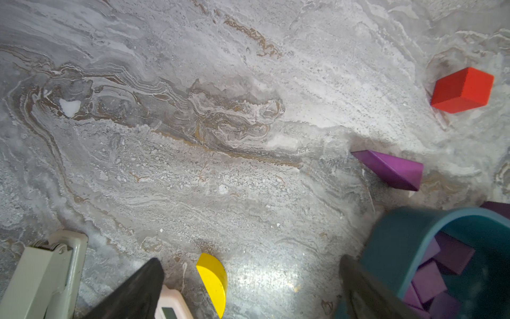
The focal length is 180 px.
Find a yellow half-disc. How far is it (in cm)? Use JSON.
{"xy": [209, 267], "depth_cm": 17.0}
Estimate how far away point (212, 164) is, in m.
0.19
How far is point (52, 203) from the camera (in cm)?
18.3
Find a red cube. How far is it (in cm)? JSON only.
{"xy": [463, 90], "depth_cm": 17.5}
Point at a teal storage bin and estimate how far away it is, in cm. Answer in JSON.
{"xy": [404, 231], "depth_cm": 15.5}
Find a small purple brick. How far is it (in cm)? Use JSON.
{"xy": [455, 254], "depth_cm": 17.6}
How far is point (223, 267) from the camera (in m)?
0.19
